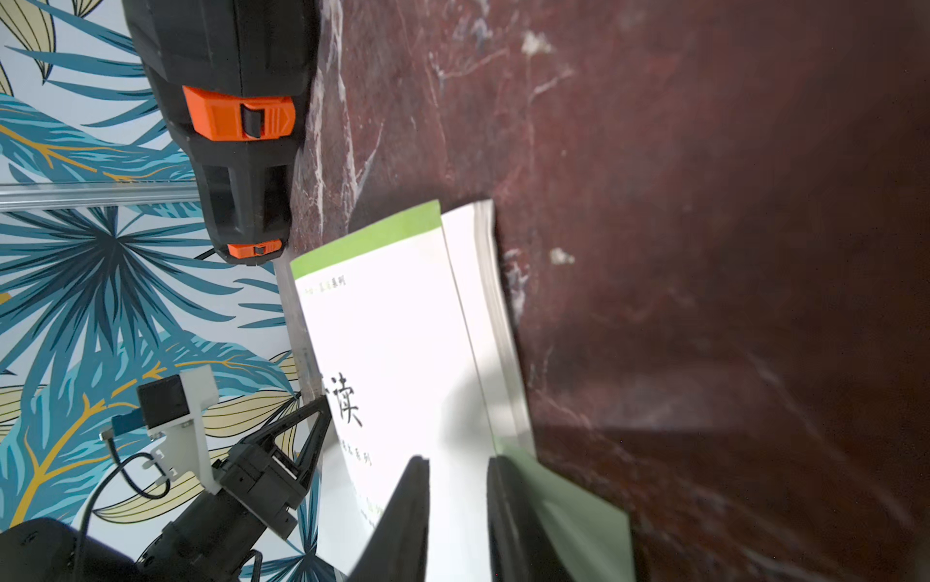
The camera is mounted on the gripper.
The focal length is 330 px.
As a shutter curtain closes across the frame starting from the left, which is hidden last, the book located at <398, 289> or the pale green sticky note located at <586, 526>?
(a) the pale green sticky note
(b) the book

a

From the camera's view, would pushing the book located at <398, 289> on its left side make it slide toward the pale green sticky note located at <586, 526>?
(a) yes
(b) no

a

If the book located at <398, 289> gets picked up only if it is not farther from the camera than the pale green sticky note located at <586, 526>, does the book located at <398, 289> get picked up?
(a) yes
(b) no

b

